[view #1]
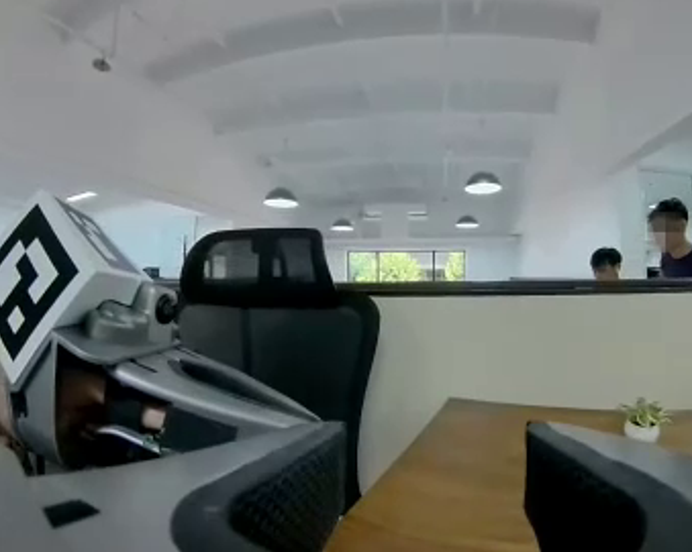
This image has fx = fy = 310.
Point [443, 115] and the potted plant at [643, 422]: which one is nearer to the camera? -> the potted plant at [643, 422]
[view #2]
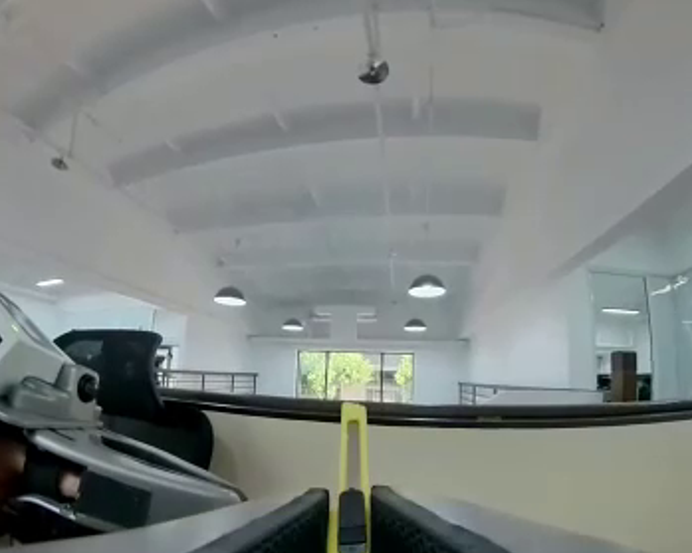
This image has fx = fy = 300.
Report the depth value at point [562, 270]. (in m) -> ~2.69 m
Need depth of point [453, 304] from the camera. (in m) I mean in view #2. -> ~5.69 m
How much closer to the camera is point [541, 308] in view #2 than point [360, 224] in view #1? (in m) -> 2.87 m
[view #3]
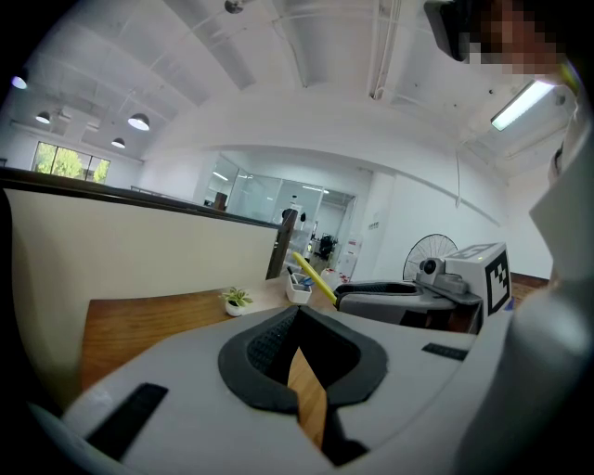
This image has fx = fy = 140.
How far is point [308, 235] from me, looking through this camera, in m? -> ~3.76 m
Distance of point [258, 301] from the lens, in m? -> ~0.51 m
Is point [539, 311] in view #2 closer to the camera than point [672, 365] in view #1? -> no
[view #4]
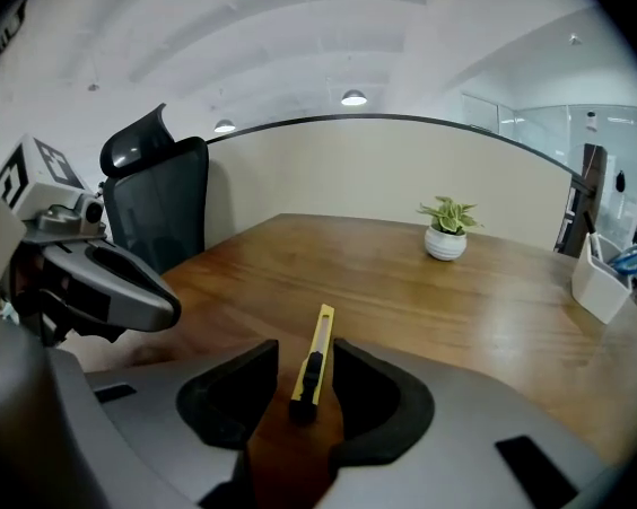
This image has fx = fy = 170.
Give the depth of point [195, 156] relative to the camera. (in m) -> ~0.37 m
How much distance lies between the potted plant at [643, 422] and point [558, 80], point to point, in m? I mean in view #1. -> ~4.31 m
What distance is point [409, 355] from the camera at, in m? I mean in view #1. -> ~0.74 m
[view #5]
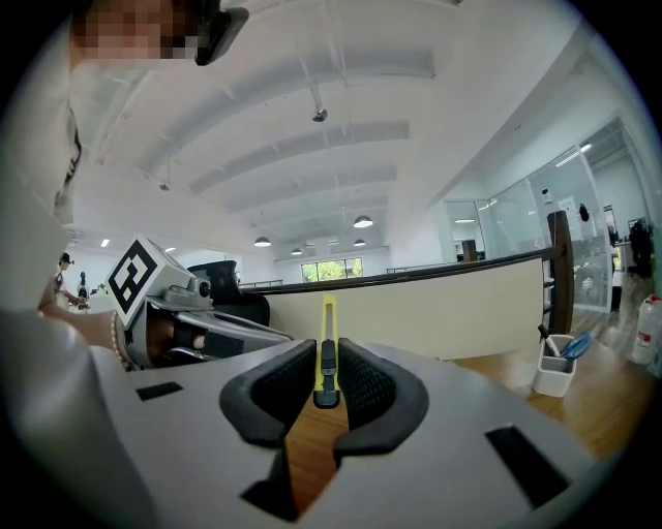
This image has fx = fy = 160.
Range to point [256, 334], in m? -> ~0.12 m
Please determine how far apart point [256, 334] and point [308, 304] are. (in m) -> ~0.51 m
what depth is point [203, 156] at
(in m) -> ~2.40 m
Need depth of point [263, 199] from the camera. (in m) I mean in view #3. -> ~4.01 m
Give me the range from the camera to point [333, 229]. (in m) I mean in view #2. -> ~4.97 m
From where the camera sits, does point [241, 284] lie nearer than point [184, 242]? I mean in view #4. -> yes
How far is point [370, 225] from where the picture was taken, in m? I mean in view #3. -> ~2.31 m
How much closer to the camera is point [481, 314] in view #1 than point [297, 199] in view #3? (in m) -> 3.12 m
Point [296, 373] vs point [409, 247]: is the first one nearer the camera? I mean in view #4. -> yes
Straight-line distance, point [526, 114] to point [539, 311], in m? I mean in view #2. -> ~2.36 m
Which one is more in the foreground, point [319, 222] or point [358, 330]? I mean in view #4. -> point [358, 330]
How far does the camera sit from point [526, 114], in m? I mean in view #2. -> ~2.75 m
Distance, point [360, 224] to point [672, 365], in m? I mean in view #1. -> ~5.94 m
